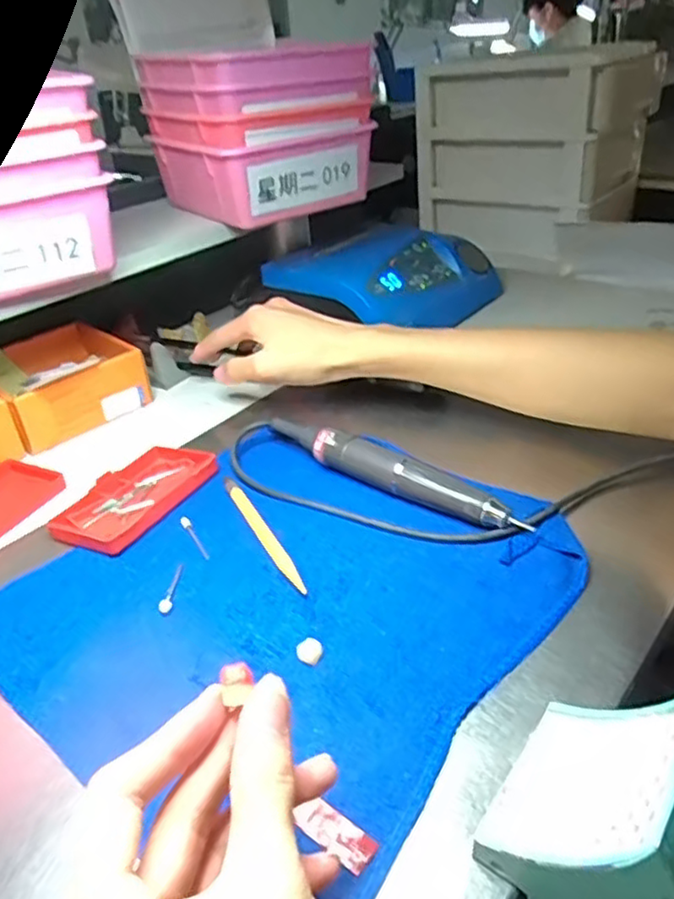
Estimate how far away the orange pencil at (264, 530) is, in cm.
42.4
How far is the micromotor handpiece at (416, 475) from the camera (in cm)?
45.2
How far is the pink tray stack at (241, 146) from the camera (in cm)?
58.9
